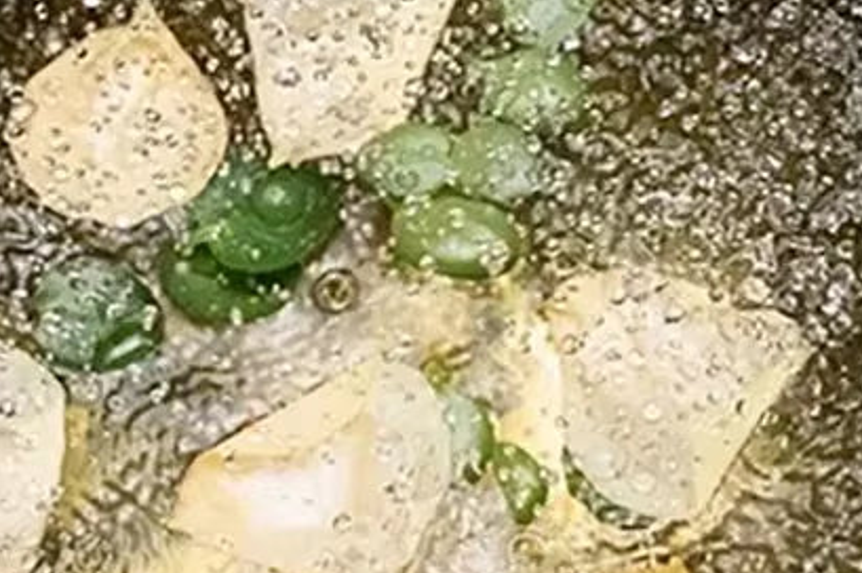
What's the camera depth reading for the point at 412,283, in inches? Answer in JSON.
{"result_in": 29.4}

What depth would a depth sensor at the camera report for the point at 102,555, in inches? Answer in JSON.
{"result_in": 28.3}

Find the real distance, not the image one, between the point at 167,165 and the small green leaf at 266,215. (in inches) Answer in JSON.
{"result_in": 0.6}

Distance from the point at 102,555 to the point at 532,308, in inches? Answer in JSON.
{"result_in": 2.9}

